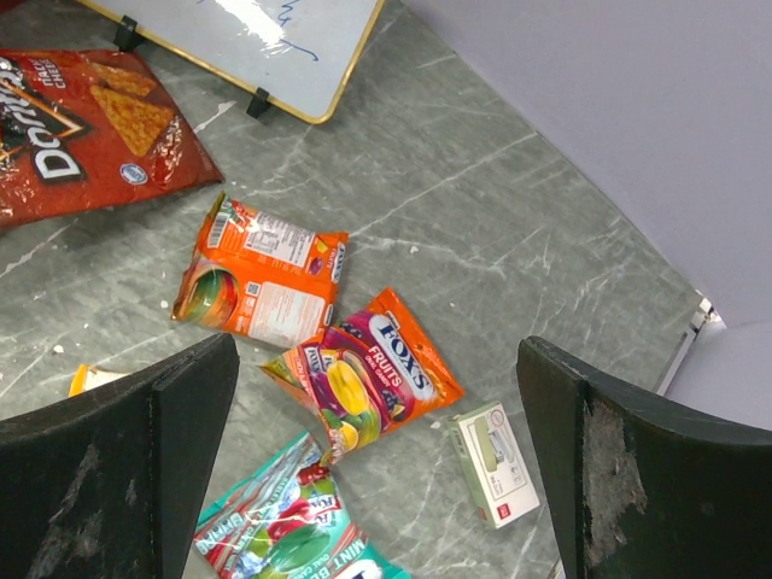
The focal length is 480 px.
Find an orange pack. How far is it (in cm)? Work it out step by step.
Location: (261, 278)
Endpoints: (193, 253), (334, 299)
Size in the image = √((334 - 193)² + (299 - 253)²) = 148 px
Physical size ≈ 14.2 cm
Distance from the camera = focal length · physical size / size in the image = 480 · 14.2 / 148 = 46.1 cm
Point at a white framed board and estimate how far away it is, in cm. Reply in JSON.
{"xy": [293, 48], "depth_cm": 50.0}
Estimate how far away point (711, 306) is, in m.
0.660
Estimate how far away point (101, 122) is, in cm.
43.9
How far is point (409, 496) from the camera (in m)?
0.480
